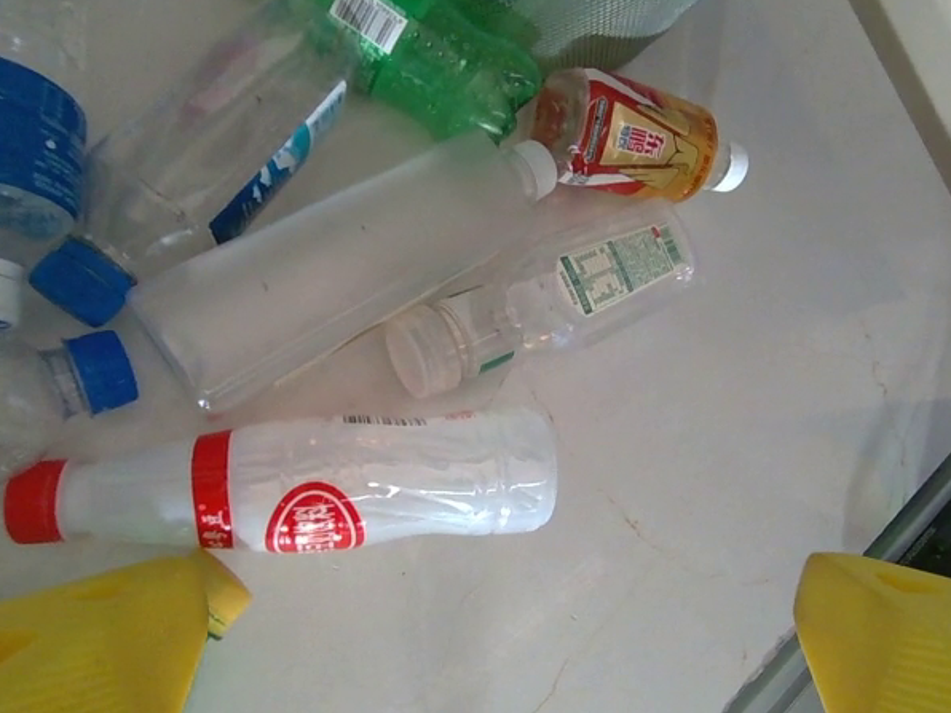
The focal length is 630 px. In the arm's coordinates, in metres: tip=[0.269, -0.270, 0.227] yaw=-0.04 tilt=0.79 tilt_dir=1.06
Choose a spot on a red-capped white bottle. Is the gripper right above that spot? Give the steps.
Red-capped white bottle: at (348, 482)
Spot straight below the gripper: (324, 542)
Offset right in the image ≈ 0.006 m
Offset up in the image ≈ 0.022 m
Image right, in the arm's axes = (cos(yaw), sin(yaw)) = (cos(-0.04), sin(-0.04)) = (0.999, -0.040)
Image up, in the arm's axes = (-sin(yaw), cos(yaw)) = (0.040, 0.999)
Move = offset right * image right + offset up * image up = 0.006 * (0.999, -0.040) + 0.022 * (0.040, 0.999) = (0.007, 0.022) m
Goal = tip + move = (0.269, -0.270) + (0.007, 0.022) = (0.276, -0.248) m
Length of the move = sqrt(0.007^2 + 0.022^2) = 0.023 m
Lined up (within 0.02 m)? 0.023 >= 0.02, so no
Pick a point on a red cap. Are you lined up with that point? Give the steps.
Red cap: at (29, 506)
Spot straight below the gripper: (324, 542)
Offset right in the image ≈ -0.100 m
Offset up in the image ≈ 0.014 m
Image right, in the arm's axes = (cos(yaw), sin(yaw)) = (cos(-0.04), sin(-0.04)) = (0.999, -0.040)
Image up, in the arm's axes = (-sin(yaw), cos(yaw)) = (0.040, 0.999)
Move = offset right * image right + offset up * image up = -0.100 * (0.999, -0.040) + 0.014 * (0.040, 0.999) = (-0.099, 0.018) m
Goal = tip + move = (0.269, -0.270) + (-0.099, 0.018) = (0.170, -0.252) m
Length of the move = sqrt((-0.099)^2 + 0.018^2) = 0.101 m
Lined up (within 0.02 m)? 0.101 >= 0.02, so no
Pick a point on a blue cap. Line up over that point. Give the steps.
Blue cap: at (75, 275)
Spot straight below the gripper: (324, 542)
Offset right in the image ≈ -0.093 m
Offset up in the image ≈ 0.095 m
Image right, in the arm's axes = (cos(yaw), sin(yaw)) = (cos(-0.04), sin(-0.04)) = (0.999, -0.040)
Image up, in the arm's axes = (-sin(yaw), cos(yaw)) = (0.040, 0.999)
Move = offset right * image right + offset up * image up = -0.093 * (0.999, -0.040) + 0.095 * (0.040, 0.999) = (-0.089, 0.099) m
Goal = tip + move = (0.269, -0.270) + (-0.089, 0.099) = (0.180, -0.171) m
Length of the move = sqrt((-0.089)^2 + 0.099^2) = 0.133 m
Lined up before moving (within 0.02 m)? 0.133 >= 0.02, so no
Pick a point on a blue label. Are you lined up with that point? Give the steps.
Blue label: at (256, 195)
Spot straight below the gripper: (324, 542)
Offset right in the image ≈ -0.034 m
Offset up in the image ≈ 0.139 m
Image right, in the arm's axes = (cos(yaw), sin(yaw)) = (cos(-0.04), sin(-0.04)) = (0.999, -0.040)
Image up, in the arm's axes = (-sin(yaw), cos(yaw)) = (0.040, 0.999)
Move = offset right * image right + offset up * image up = -0.034 * (0.999, -0.040) + 0.139 * (0.040, 0.999) = (-0.028, 0.140) m
Goal = tip + move = (0.269, -0.270) + (-0.028, 0.140) = (0.241, -0.130) m
Length of the move = sqrt((-0.028)^2 + 0.140^2) = 0.143 m
Lined up (within 0.02 m)? 0.143 >= 0.02, so no
